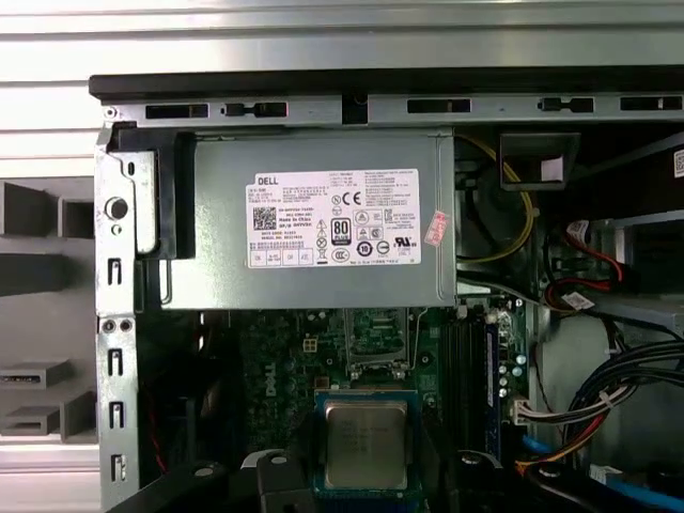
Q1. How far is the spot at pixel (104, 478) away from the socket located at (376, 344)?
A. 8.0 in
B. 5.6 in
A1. A.

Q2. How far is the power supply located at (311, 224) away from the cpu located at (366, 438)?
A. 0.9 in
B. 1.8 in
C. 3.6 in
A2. C.

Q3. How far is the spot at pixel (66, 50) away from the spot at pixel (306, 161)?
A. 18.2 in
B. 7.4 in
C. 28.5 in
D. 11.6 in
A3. D.

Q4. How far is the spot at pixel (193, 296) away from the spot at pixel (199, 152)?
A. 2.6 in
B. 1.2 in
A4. A.

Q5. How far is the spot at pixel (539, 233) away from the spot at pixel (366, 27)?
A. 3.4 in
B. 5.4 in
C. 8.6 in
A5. C.

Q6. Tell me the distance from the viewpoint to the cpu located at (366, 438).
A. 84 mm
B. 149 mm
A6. B.

